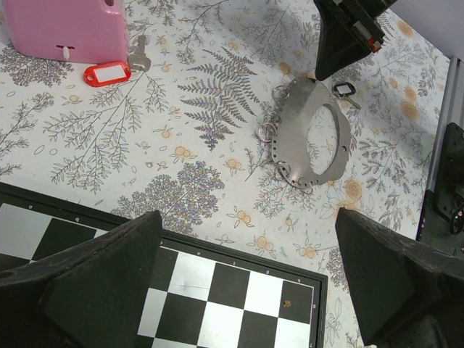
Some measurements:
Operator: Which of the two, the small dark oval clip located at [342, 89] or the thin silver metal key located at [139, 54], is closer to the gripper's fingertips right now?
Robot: The thin silver metal key
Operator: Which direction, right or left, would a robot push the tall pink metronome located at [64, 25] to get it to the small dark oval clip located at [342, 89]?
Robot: Right
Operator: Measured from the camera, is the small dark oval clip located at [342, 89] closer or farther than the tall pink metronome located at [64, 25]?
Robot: Farther
